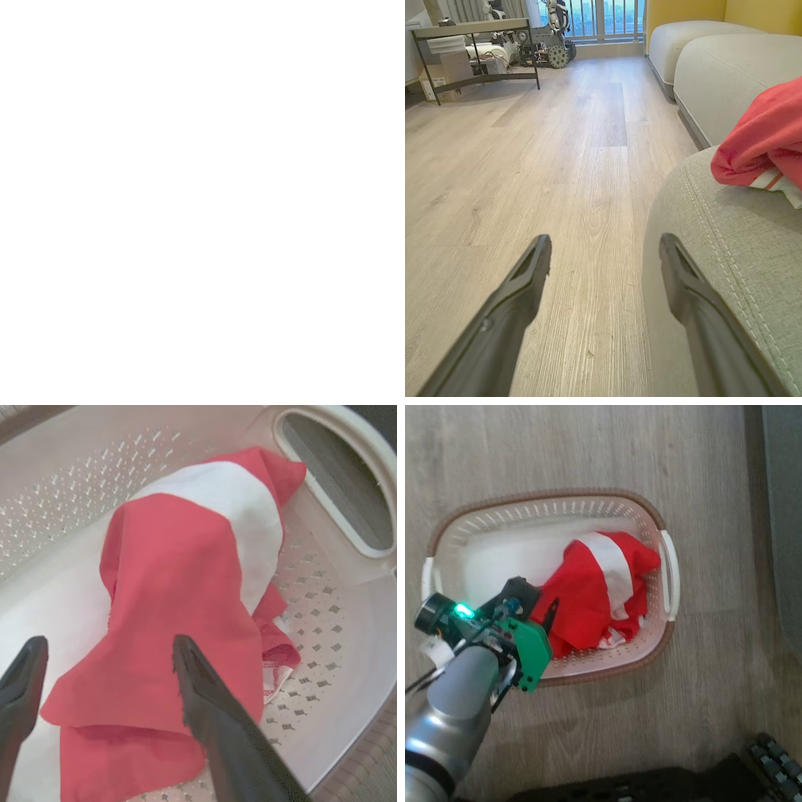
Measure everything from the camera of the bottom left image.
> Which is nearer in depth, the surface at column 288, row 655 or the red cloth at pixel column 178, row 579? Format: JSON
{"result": "red cloth at pixel column 178, row 579"}
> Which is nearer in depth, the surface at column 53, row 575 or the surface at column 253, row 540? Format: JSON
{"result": "surface at column 253, row 540"}
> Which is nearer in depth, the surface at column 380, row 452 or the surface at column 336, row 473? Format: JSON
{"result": "surface at column 380, row 452"}
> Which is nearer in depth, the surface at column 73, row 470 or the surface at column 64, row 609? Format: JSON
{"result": "surface at column 73, row 470"}
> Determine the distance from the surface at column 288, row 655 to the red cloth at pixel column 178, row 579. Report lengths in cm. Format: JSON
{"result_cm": 14.7}
